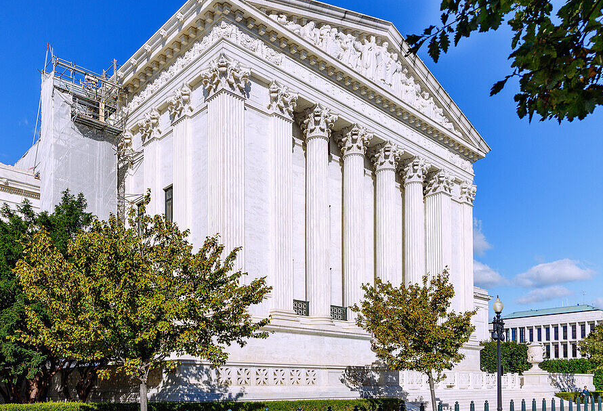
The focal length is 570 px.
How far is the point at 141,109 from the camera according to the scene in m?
32.6

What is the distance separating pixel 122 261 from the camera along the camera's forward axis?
47.5ft

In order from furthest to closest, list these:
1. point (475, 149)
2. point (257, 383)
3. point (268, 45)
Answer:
point (475, 149)
point (268, 45)
point (257, 383)

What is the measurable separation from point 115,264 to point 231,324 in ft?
12.6

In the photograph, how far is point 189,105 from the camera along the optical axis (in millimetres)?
28109

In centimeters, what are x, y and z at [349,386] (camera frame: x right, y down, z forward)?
(228, 854, 2689)

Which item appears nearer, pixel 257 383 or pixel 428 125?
pixel 257 383

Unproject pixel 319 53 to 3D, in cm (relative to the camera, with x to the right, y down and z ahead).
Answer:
(93, -797, 2997)

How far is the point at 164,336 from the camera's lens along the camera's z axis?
602 inches

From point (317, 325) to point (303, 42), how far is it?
558 inches

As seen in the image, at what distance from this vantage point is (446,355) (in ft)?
76.4

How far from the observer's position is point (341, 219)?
33.2 meters

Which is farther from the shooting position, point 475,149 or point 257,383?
point 475,149

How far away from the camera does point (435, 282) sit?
83.1 feet

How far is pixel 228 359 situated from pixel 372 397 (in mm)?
7942

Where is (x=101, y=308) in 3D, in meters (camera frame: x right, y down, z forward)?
(-5.08, 2.61, 14.25)

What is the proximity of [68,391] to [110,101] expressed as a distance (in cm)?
1903

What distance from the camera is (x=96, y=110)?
35824 millimetres

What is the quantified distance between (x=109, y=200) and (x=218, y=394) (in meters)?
16.8

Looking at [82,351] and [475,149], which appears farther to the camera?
[475,149]

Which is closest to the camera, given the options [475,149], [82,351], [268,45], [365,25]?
[82,351]

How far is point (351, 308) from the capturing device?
28.2m

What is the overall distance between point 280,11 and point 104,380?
63.4 feet
